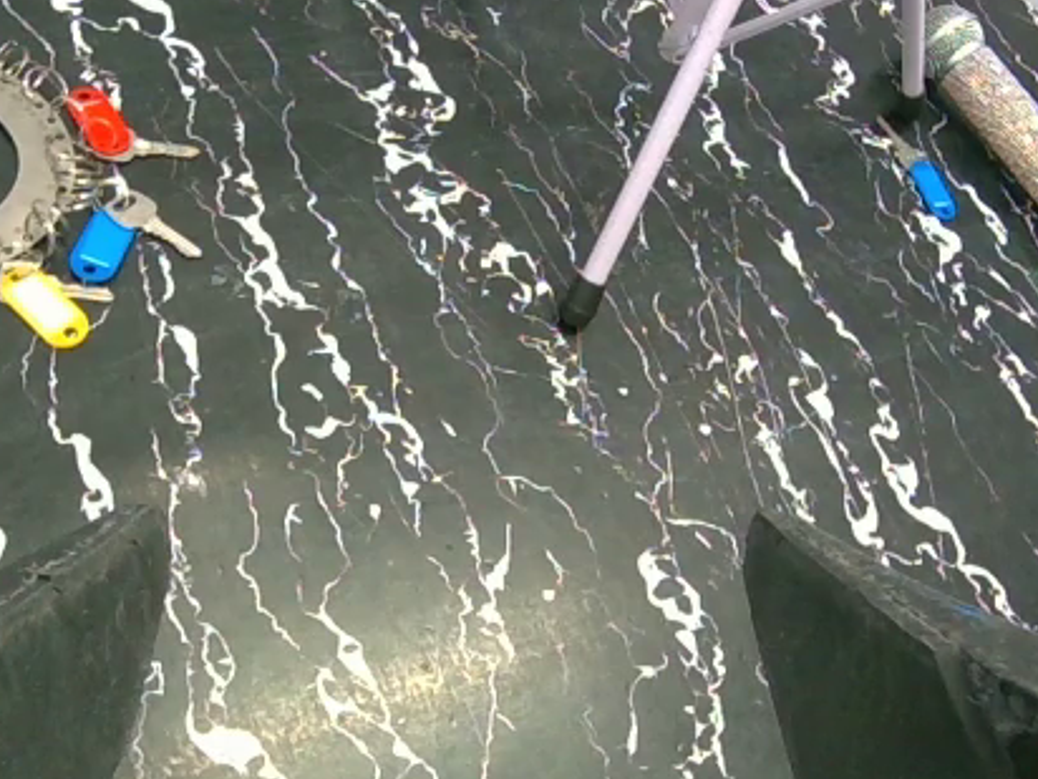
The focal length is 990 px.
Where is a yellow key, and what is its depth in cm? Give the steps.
Position in the image: (28, 291)
Endpoints: (6, 268), (81, 339)
Apparent span = √((81 - 6)² + (339 - 268)²) = 103 px
Actual span ≈ 5.0 cm
Distance from the camera = focal length · actual span / apparent span = 990 · 5.0 / 103 = 48.1 cm
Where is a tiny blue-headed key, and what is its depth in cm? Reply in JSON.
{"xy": [96, 258], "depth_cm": 48.0}
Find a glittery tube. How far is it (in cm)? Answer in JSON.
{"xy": [981, 89], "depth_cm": 69.6}
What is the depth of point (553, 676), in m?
0.447
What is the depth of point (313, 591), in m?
0.437
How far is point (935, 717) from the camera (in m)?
0.091
